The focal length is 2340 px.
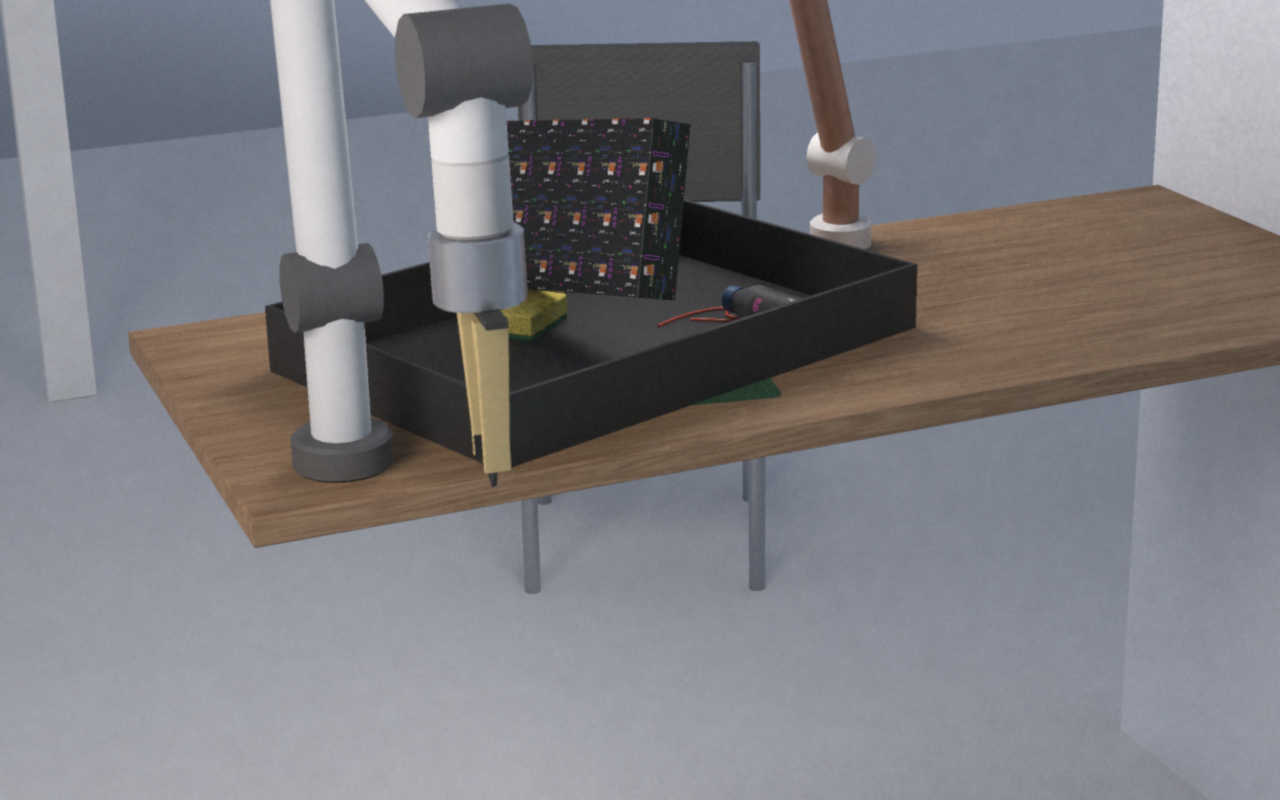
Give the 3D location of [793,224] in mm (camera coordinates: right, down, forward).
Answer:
(391, -447, 5969)

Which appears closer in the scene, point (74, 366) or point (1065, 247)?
point (1065, 247)

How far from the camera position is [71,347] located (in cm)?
484.3

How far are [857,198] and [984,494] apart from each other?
1.522 m

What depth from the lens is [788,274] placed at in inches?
108.90

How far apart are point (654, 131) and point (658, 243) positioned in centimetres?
11.8

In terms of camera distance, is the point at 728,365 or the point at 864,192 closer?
the point at 728,365

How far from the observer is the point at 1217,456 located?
3.141m

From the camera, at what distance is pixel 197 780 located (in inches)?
133.69

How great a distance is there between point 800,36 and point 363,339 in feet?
2.645

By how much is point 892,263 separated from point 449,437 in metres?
0.599

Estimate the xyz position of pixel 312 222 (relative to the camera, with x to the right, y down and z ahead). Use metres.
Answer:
(-0.305, -0.165, 2.183)

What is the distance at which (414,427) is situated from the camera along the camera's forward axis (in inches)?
92.98

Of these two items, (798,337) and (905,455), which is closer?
(798,337)

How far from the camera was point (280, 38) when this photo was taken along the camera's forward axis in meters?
2.149

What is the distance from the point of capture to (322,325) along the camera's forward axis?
7.245 ft

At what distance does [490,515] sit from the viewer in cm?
427.3
